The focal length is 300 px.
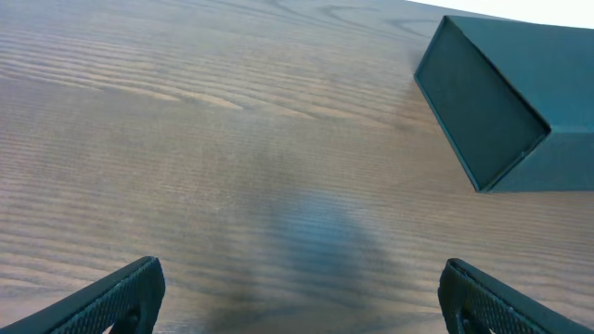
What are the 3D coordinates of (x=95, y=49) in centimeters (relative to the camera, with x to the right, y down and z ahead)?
(-22.3, -12.9, 32.5)

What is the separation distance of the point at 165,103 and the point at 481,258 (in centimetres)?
31.1

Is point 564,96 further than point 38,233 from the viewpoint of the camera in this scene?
Yes

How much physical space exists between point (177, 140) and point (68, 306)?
0.718 feet

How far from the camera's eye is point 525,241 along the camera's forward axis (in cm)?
25.6

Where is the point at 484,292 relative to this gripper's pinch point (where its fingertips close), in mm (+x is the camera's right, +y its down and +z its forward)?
(46, -3, -22)

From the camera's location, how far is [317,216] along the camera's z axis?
0.791ft

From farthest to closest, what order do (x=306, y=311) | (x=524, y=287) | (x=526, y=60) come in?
(x=526, y=60)
(x=524, y=287)
(x=306, y=311)

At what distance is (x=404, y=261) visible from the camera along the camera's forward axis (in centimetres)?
22.8

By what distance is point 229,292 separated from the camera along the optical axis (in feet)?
0.646

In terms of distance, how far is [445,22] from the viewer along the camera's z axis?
323mm

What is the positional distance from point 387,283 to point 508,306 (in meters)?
0.161

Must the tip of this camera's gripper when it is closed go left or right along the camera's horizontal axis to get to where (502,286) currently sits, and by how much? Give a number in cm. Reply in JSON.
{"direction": "right", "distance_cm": 5.1}

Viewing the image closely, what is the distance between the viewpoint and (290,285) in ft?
0.675

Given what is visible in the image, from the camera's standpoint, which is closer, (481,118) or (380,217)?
(380,217)

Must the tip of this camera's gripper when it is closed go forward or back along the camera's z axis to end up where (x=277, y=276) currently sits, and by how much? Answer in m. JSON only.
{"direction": "forward", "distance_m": 0.113}

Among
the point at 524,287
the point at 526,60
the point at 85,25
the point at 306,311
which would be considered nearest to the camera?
the point at 306,311

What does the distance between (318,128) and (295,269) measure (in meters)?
0.144

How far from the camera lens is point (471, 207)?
26.9cm

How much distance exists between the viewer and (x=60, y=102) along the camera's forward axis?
0.273 meters

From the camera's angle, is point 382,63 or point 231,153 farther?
point 382,63

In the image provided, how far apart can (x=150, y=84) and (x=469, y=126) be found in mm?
319

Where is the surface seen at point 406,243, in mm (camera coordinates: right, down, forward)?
(85, 60, 238)

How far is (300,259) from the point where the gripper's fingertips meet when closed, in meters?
0.127

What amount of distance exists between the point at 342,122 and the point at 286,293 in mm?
180

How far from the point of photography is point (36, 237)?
20.0 cm

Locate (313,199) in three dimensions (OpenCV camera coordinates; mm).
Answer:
(12, 26, 250)
